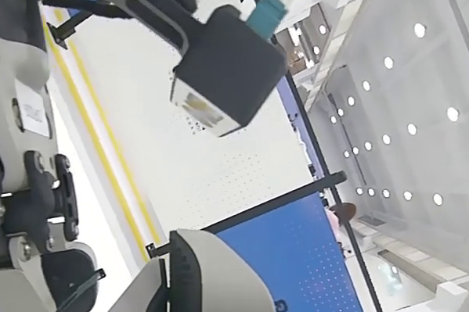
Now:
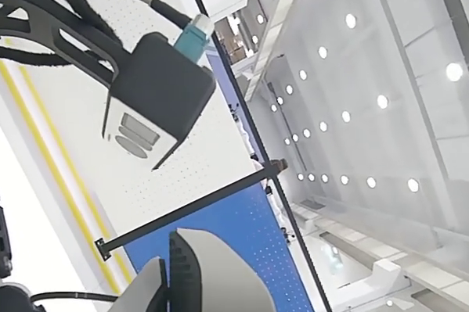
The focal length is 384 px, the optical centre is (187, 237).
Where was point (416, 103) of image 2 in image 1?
out of view
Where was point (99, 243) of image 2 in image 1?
[150, 248]
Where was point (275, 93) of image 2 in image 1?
[335, 104]
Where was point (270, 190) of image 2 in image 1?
[327, 202]
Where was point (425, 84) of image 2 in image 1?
out of view
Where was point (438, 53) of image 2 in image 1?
out of view
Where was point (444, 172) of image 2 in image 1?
out of view
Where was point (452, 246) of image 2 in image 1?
out of view
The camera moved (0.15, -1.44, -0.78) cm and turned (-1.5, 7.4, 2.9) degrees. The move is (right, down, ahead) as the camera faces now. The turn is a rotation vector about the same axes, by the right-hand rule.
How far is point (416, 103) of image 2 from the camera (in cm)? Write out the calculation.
In image 1: out of view, so can't triangulate
Depth by eye: about 508.9 cm
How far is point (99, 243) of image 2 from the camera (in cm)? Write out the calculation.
In image 1: (150, 248)
Lens distortion: small
Without the rotation = (150, 248) rotated by (1.5, -7.4, -2.9) degrees = (99, 241)
Parallax in y = 241 - 243 = -2 px, too small to triangulate
Depth by eye: about 197.5 cm
